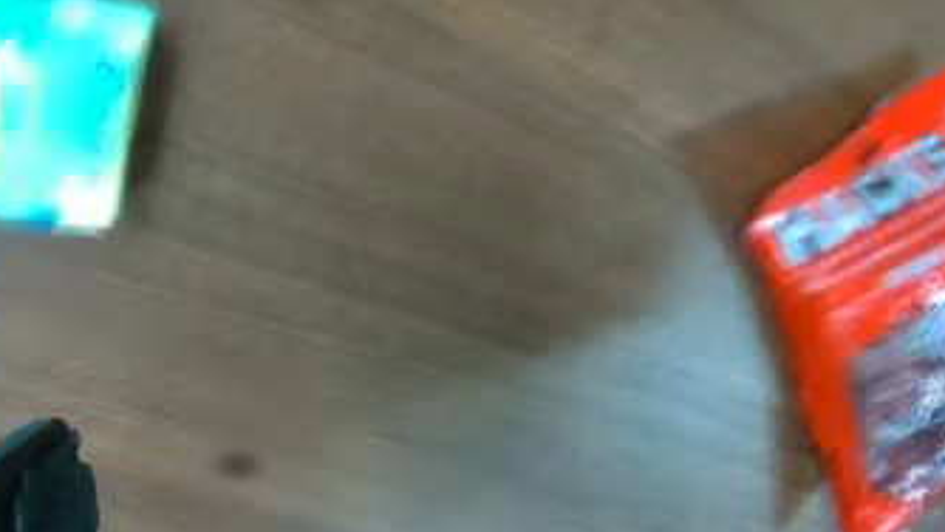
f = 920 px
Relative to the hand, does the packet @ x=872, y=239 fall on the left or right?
Right
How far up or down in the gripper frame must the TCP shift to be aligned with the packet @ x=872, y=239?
Down: 104 millimetres
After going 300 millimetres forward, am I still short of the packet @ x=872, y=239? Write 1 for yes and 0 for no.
0
